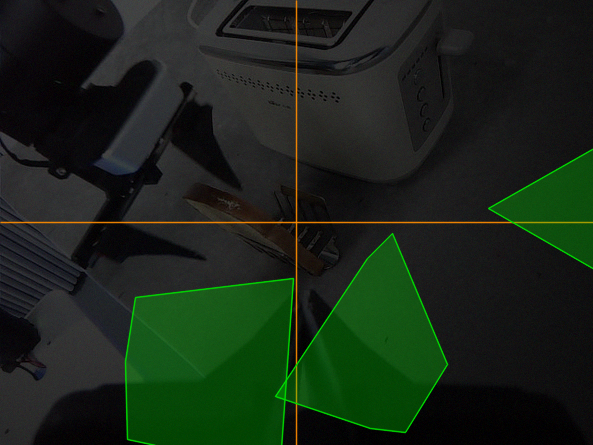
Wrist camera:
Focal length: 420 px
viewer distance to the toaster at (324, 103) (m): 0.38
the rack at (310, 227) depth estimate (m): 0.48
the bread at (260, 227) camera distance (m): 0.35
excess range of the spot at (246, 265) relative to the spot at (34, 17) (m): 0.27
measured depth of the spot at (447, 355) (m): 0.36
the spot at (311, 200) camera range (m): 0.42
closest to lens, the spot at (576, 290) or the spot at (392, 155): spot at (576, 290)
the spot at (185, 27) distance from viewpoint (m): 0.86
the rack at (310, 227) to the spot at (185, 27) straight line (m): 0.61
